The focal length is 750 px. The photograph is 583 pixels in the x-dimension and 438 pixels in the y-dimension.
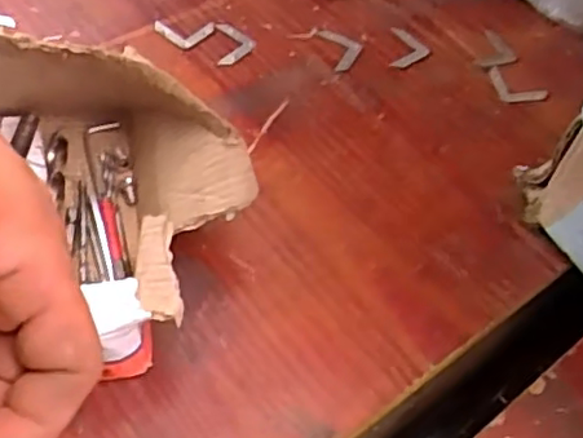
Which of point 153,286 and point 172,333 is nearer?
point 153,286

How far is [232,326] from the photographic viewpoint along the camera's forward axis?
35.5 cm

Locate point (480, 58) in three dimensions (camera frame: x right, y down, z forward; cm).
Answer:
(12.0, -10.2, 47.9)

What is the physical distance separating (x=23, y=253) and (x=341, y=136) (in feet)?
0.852

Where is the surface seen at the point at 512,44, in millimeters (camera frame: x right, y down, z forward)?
(144, -114, 491)

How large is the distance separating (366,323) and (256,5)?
23.8 cm

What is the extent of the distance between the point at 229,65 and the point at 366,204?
12.8 centimetres

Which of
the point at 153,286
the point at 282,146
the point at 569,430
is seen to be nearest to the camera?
the point at 153,286

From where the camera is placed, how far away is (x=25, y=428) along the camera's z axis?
20.8cm

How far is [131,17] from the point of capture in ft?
1.547

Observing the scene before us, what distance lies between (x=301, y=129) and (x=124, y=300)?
189 mm

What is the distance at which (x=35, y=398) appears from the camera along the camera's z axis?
0.213 metres

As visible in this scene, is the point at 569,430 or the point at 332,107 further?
the point at 332,107

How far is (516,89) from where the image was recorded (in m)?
0.467

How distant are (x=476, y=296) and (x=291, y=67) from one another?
0.180 m

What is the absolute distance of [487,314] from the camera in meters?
0.372

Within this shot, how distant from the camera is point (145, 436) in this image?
0.321 meters

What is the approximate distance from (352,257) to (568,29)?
0.805 feet

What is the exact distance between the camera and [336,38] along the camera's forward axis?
1.571ft

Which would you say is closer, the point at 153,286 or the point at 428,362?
the point at 153,286

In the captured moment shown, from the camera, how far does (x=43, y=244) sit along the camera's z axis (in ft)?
0.675

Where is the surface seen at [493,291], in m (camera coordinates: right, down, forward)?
(0.100, 0.036, 0.380)

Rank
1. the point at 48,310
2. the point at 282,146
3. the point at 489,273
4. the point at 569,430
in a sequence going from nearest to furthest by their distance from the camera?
1. the point at 48,310
2. the point at 569,430
3. the point at 489,273
4. the point at 282,146
